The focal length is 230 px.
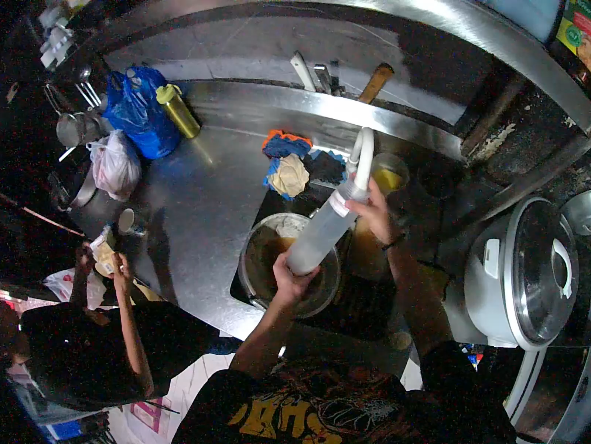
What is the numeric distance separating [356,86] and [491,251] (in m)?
0.53

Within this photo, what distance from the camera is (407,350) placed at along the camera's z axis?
1.820 feet

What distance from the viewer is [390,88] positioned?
463 mm

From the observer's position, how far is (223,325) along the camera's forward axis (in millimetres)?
579

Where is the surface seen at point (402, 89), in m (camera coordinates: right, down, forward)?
(0.265, -0.332, 0.451)

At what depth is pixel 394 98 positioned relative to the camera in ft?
1.56

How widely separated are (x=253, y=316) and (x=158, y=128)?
68.9 centimetres

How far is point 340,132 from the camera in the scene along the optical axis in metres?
0.63

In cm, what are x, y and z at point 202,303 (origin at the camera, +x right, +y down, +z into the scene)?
(-27.5, 23.9, 59.7)

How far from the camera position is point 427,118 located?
0.48 metres

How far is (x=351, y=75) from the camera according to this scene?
46.1 centimetres

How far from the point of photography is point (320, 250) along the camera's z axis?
517 millimetres

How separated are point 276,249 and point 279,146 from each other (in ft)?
1.08

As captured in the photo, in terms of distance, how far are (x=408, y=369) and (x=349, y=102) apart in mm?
860

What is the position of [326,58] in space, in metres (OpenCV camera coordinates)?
(0.067, -0.388, 0.433)

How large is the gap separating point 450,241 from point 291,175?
0.53m

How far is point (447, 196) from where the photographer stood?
539 mm
